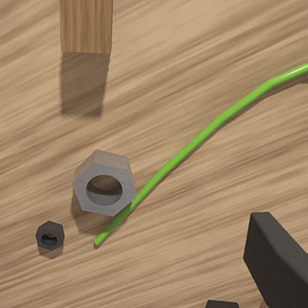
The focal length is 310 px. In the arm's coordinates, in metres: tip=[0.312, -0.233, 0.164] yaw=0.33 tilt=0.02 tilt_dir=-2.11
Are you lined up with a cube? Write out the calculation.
Cube: at (86, 26)
Spot straight below the gripper: (118, 136)
Offset right in the picture ≈ -0.014 m
Offset up in the picture ≈ 0.071 m
Picture right, in the arm's axes = (cos(yaw), sin(yaw)) = (cos(0.33), sin(0.33)) = (0.946, 0.324)
Picture up, in the arm's axes = (-sin(yaw), cos(yaw)) = (-0.324, 0.946)
Move = offset right × picture right + offset up × picture up = -0.014 × (0.946, 0.324) + 0.071 × (-0.324, 0.946) = (-0.036, 0.063) m
Goal = tip + move = (0.312, -0.233) + (-0.036, 0.063) = (0.276, -0.170) m
Distance to move = √((-0.036)² + 0.063²) = 0.073 m
Lined up (within 0.02 m)? 0.073 ≥ 0.02, so no
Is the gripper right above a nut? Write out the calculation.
Nut: at (99, 196)
Spot straight below the gripper: (118, 136)
Offset right in the picture ≈ -0.015 m
Offset up in the picture ≈ -0.043 m
Picture right, in the arm's axes = (cos(yaw), sin(yaw)) = (cos(0.33), sin(0.33)) = (0.946, 0.324)
Picture up, in the arm's axes = (-sin(yaw), cos(yaw)) = (-0.324, 0.946)
Move = offset right × picture right + offset up × picture up = -0.015 × (0.946, 0.324) + (-0.043) × (-0.324, 0.946) = (0.000, -0.046) m
Goal = tip + move = (0.312, -0.233) + (0.000, -0.046) = (0.312, -0.279) m
Distance to move = √(0.000² + (-0.046)²) = 0.046 m
Lined up (within 0.02 m)? 0.046 ≥ 0.02, so no
